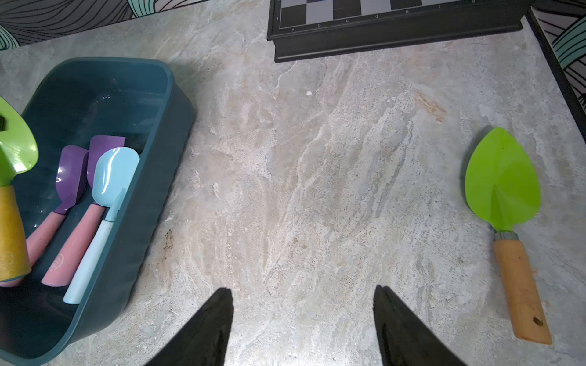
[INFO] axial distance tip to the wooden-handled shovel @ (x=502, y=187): 5 inches
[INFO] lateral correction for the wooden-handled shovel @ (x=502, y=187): Right
